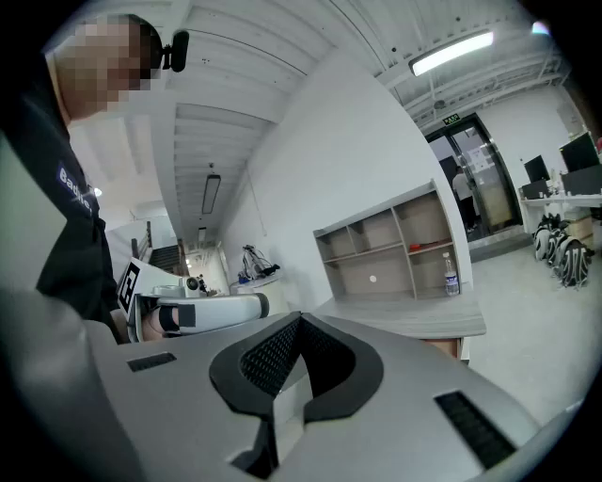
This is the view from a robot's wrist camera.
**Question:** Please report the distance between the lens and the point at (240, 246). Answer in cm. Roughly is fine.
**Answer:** 276cm

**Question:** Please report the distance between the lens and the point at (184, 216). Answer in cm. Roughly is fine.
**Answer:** 271cm

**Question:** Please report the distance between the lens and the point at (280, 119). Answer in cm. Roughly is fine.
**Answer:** 132cm

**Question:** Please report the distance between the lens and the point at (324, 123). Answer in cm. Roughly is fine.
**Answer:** 98cm

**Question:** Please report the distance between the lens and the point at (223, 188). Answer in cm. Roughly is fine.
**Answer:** 243cm

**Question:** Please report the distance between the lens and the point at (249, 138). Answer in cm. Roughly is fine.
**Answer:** 163cm

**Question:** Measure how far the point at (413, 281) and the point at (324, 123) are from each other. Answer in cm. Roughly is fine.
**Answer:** 133cm

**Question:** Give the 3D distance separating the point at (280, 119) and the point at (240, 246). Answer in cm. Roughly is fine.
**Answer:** 231cm

